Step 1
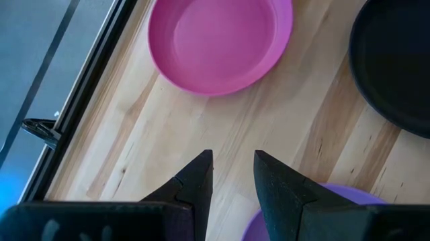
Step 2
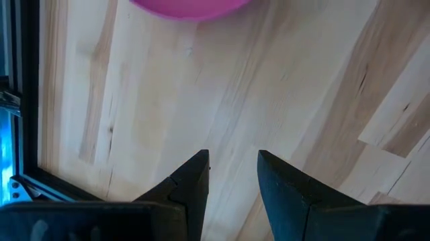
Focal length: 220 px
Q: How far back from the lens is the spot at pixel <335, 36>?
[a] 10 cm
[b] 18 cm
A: [b]
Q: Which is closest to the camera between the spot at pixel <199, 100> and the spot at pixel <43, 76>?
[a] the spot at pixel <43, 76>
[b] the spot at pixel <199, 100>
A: [b]
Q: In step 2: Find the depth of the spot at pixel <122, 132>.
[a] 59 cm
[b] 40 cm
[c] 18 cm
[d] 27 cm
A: [d]
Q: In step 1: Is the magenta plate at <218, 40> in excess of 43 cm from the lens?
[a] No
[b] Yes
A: [a]
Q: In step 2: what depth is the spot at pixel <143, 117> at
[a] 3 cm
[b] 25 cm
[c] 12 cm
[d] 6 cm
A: [b]
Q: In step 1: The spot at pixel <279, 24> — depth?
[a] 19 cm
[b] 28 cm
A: [b]
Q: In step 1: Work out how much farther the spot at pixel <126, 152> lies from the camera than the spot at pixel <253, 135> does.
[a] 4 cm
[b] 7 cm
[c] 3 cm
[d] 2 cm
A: [a]
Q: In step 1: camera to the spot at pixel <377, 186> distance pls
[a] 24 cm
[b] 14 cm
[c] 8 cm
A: [a]
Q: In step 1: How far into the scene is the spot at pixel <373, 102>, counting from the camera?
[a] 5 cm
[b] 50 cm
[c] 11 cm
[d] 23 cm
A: [d]
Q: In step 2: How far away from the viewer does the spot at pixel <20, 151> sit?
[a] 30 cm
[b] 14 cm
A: [a]
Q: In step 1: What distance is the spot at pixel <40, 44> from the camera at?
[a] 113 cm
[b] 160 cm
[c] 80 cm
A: [b]
